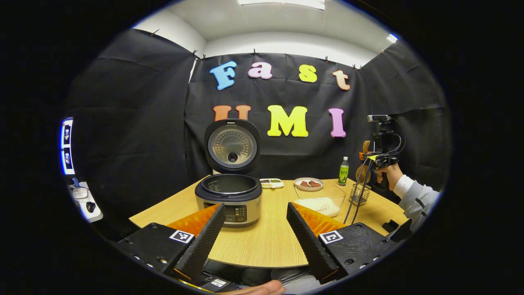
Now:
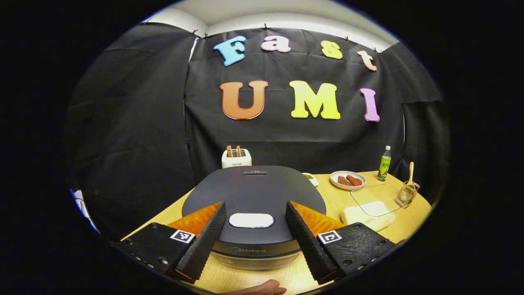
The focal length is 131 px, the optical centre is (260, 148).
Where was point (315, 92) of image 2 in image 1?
[288, 115]
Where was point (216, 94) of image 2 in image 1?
[210, 115]
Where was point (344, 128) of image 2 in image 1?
[312, 143]
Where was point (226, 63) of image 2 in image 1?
[219, 87]
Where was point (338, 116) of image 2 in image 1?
[306, 134]
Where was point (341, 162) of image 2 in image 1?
[308, 171]
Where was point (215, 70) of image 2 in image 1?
[210, 93]
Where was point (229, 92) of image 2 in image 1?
[220, 114]
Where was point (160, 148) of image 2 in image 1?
[164, 155]
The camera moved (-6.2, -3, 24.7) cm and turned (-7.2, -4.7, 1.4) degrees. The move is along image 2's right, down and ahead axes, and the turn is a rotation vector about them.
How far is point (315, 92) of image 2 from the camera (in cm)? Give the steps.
In image 1: (288, 115)
Lens distortion: too large to triangulate
Depth by eye ≈ 78.9 cm
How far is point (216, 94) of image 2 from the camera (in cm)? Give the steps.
In image 1: (210, 115)
Lens distortion: too large to triangulate
Depth by eye ≈ 85.5 cm
